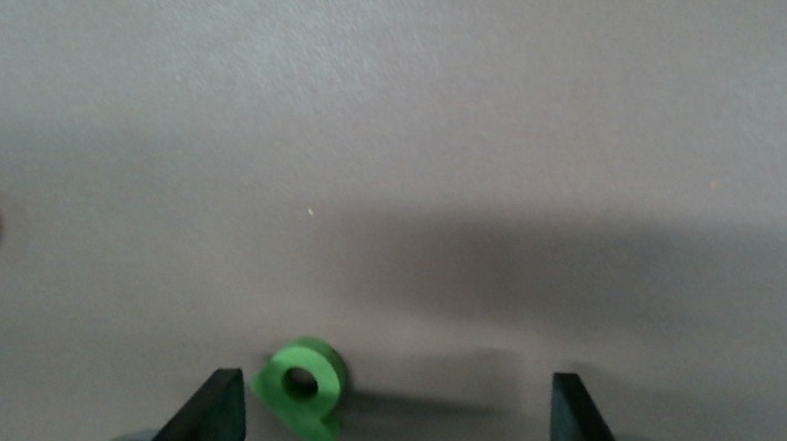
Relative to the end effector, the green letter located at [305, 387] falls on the left.
